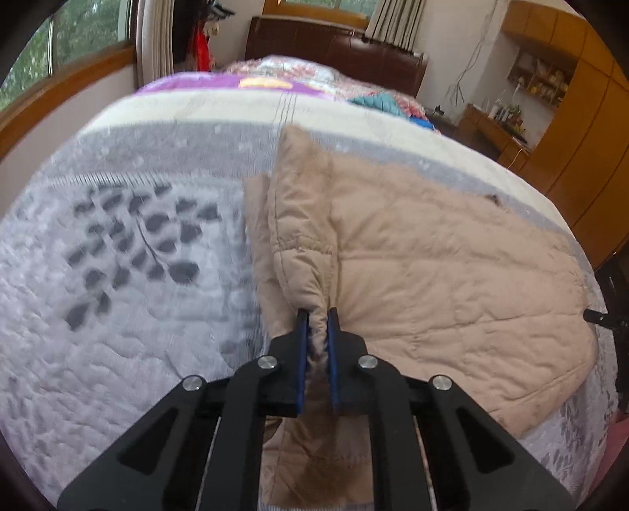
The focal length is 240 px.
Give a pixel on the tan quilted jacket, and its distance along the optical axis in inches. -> [432, 267], 6.3 in
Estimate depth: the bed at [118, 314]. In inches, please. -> 5.2 in.
